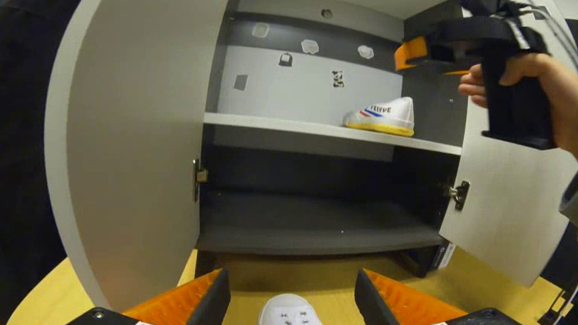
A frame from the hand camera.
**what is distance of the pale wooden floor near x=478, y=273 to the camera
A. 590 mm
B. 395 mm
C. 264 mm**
B. 395 mm

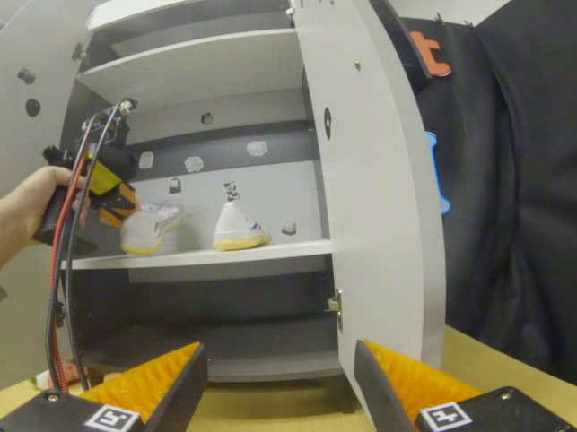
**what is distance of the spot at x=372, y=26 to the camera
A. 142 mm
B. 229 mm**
A. 142 mm

